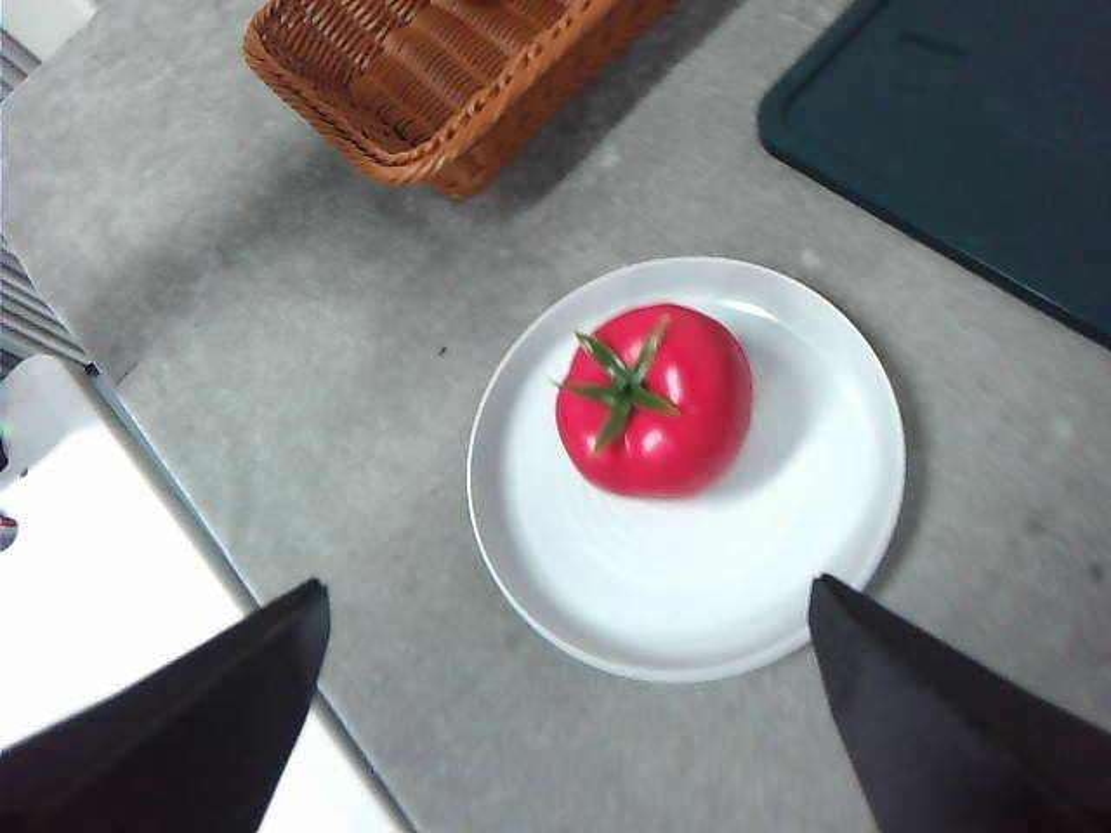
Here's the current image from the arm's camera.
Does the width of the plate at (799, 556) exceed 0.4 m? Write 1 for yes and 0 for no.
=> 0
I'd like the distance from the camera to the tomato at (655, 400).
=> 28.9 cm.
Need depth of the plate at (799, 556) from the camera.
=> 31.6 cm.
